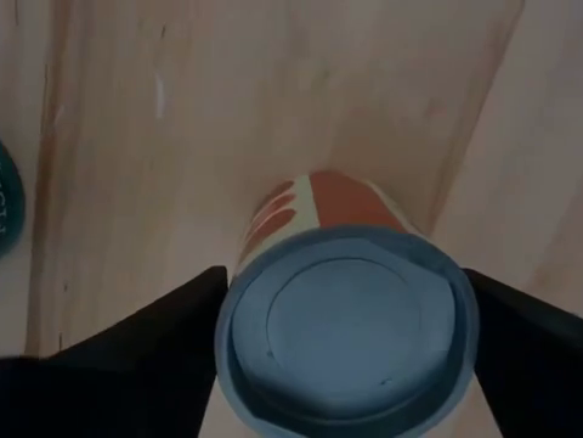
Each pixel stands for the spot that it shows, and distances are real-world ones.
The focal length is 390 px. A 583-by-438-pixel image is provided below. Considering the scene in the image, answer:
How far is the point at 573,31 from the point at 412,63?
2.27 inches

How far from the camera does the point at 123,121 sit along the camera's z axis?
5.33 inches

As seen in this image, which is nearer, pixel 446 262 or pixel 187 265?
pixel 446 262

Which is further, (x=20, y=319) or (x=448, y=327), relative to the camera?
(x=20, y=319)

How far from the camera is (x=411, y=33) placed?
129 millimetres

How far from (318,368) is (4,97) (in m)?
0.130

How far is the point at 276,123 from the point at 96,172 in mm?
65

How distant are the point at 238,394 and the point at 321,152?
85 mm

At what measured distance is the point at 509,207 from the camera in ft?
0.492

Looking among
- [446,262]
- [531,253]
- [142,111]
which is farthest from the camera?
[531,253]

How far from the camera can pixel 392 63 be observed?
0.433 feet

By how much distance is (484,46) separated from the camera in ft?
0.429

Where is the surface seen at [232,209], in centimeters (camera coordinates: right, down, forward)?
(-2.1, -0.3, 14.7)

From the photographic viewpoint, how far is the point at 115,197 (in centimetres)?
14.4

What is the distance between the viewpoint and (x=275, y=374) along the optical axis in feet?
0.306

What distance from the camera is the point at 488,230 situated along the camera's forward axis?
0.501 ft

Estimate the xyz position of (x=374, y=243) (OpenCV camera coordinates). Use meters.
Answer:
(0.018, 0.006, 0.086)

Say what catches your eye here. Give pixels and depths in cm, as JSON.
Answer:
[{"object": "red-and-white can", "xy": [340, 309], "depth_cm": 9.0}]
